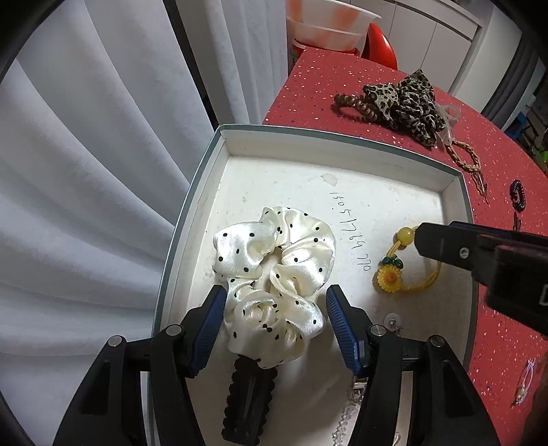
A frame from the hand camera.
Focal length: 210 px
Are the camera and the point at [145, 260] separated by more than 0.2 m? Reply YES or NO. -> YES.
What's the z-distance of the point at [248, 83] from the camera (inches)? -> Estimated at 18.1 in.
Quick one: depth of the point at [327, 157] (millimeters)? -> Approximately 159 mm.
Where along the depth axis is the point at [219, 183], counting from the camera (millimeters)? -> It's 168 mm away.
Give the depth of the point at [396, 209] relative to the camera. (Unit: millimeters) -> 150 mm or so.
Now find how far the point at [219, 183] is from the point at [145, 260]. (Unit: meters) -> Just about 0.255 m.
